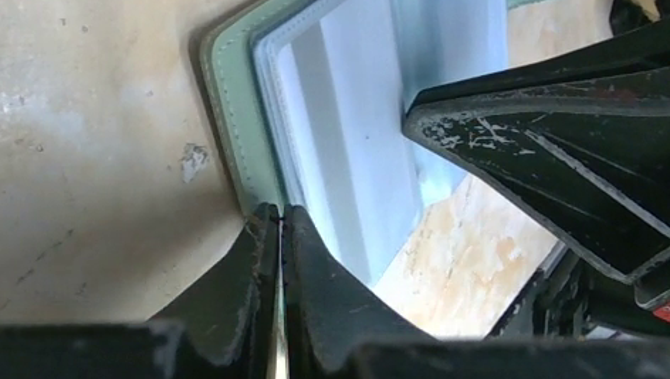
farther object (the spot at 33,276 | the spot at 318,136) - the spot at 318,136
the spot at 227,3 distance from lens - 134mm
the spot at 341,298 camera depth - 90mm
camera range to the spot at 341,148 - 171mm
the spot at 61,295 depth - 114mm
